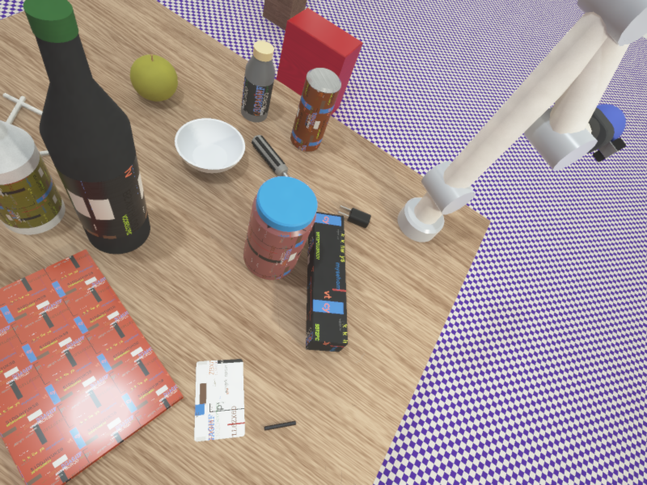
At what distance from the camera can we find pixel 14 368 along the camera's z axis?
16.36 inches

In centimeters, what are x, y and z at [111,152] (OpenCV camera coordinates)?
(-19.7, -8.3, 37.1)

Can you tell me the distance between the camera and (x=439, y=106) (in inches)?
92.59

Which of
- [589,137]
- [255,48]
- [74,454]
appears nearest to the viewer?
[74,454]

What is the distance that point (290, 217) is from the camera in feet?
1.447

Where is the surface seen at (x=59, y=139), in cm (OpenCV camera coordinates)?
(-23.1, -9.0, 35.0)

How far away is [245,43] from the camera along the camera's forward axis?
217.8cm

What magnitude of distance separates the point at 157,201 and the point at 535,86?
496 mm

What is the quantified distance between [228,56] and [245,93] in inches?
6.44

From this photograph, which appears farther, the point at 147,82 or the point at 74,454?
the point at 147,82

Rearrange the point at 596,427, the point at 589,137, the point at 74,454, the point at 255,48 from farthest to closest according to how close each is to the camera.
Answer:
1. the point at 596,427
2. the point at 255,48
3. the point at 589,137
4. the point at 74,454

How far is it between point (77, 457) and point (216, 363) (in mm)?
157

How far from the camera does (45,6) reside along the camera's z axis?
0.926ft

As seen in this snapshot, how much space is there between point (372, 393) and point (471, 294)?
1.353 meters

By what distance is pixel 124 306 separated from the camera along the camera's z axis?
47.4cm

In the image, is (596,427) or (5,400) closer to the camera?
(5,400)

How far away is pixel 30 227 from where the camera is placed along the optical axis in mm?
487

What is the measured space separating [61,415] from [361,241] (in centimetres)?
43.1

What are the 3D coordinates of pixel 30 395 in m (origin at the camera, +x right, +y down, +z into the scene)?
(-0.298, 0.156, 0.408)

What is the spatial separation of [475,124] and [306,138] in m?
2.001

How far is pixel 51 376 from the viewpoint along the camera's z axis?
42.1 cm

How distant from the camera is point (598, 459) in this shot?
4.939 feet
